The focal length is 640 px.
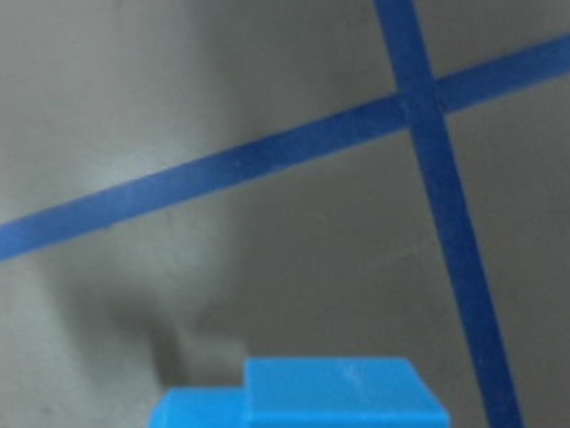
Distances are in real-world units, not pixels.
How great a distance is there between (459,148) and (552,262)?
0.04 meters

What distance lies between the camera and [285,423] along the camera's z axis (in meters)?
0.11

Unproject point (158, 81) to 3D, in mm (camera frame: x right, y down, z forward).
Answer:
(-35, -37, 177)

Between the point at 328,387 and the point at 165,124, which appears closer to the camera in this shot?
the point at 328,387

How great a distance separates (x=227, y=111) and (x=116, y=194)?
39 mm

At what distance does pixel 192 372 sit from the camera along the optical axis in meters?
0.19

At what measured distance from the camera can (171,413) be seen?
12.6cm

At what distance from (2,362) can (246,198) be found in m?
0.09

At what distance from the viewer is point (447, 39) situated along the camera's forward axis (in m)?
0.18

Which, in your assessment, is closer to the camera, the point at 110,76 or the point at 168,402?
the point at 168,402

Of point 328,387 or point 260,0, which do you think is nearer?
point 328,387

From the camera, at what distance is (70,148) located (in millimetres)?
178

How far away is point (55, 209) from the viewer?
0.18 m

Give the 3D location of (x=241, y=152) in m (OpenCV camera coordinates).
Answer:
(-0.012, -0.017, 0.181)

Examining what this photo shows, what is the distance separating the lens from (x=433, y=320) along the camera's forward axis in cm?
19.0

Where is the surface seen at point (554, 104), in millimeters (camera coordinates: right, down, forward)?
(74, -30, 184)

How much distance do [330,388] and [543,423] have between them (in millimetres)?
103

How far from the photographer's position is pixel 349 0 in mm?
177

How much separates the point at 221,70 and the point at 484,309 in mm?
102

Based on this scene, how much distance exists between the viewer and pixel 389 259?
0.19m

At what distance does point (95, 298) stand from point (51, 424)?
0.04m
